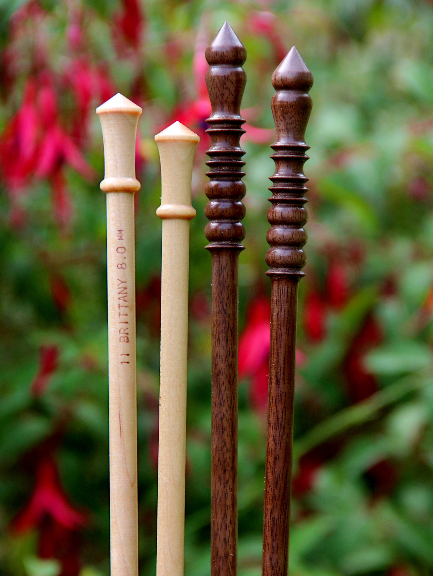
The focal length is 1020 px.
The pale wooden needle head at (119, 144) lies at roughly 12.0 inches from the camera.
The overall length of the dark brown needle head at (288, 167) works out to 2.6 inches.
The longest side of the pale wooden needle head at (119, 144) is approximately 1.1 inches.
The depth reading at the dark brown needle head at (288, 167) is 11.8 inches.
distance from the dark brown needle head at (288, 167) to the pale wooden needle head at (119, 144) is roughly 2.0 inches
